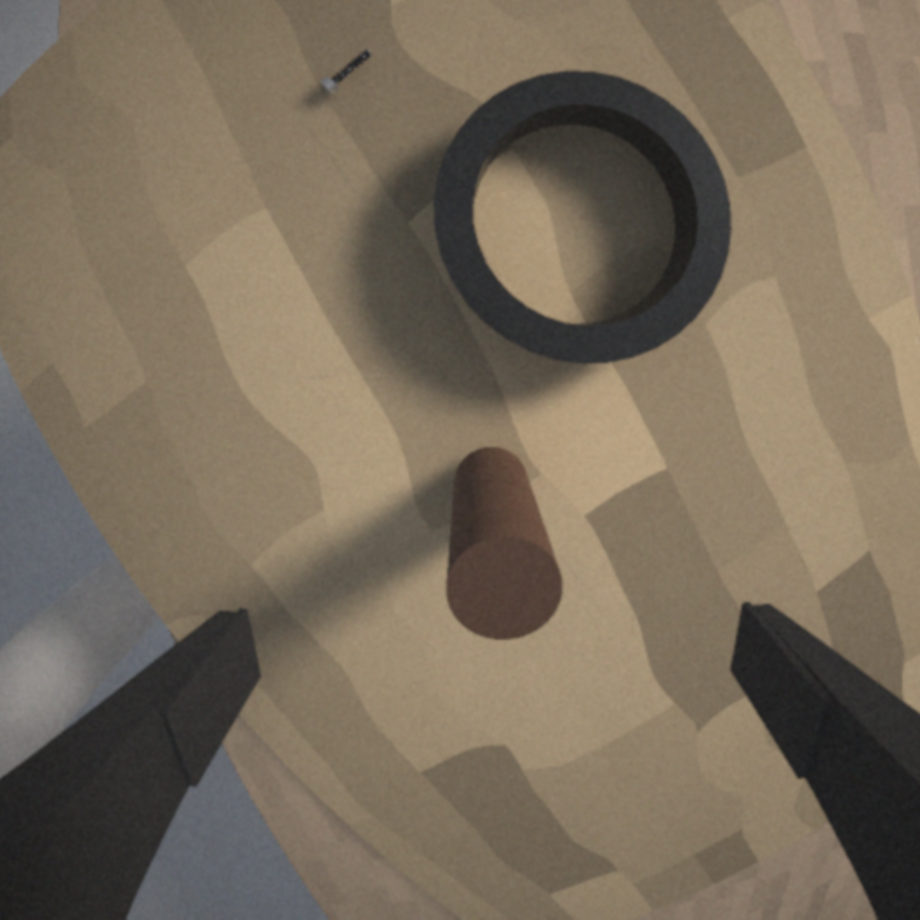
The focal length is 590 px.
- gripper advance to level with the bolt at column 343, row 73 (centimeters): 11.2
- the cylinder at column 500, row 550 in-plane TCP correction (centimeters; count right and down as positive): +0.1, -0.7
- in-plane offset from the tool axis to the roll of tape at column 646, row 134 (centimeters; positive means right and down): +5.3, -12.7
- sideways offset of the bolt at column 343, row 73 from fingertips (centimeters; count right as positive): -5.5
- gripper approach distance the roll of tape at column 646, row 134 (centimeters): 10.5
